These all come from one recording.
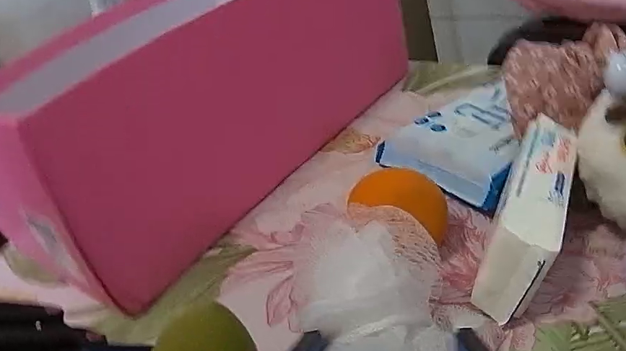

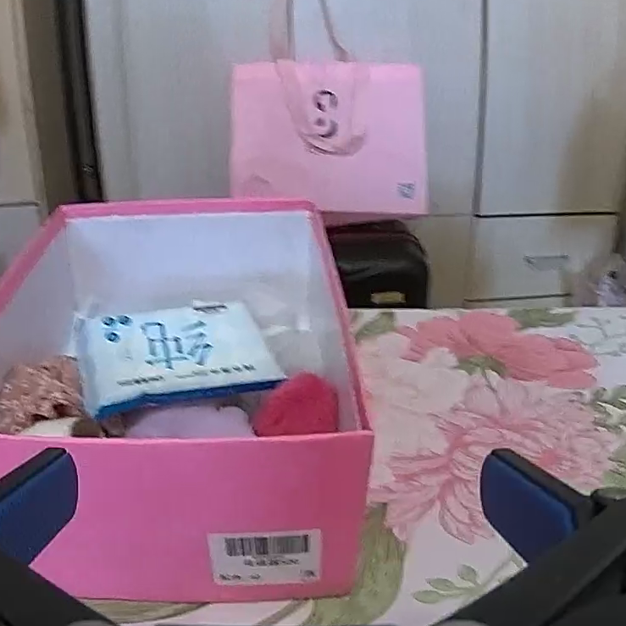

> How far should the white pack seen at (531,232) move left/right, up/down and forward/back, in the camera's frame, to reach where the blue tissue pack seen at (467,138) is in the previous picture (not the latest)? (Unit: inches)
0.3 inches to the left, 1.8 inches up, 3.9 inches forward
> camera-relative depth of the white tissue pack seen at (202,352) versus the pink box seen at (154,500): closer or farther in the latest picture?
Farther
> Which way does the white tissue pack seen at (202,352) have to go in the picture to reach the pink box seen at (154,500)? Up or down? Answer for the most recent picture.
Down
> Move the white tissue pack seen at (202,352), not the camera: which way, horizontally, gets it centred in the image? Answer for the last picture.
Right
